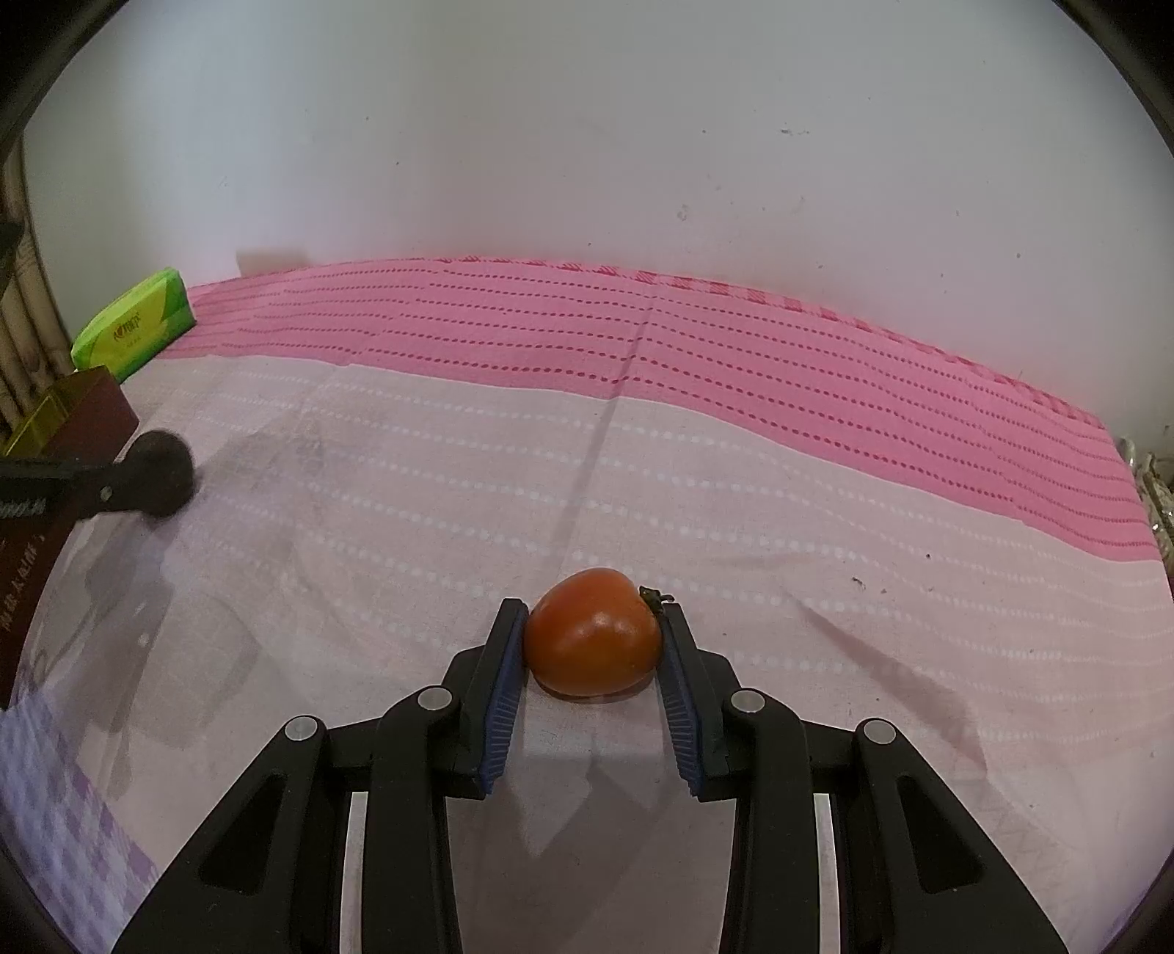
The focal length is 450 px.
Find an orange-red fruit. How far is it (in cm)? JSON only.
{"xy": [593, 643], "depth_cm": 10.2}
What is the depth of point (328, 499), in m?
0.156
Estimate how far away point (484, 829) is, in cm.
8.9
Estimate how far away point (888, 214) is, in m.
0.205
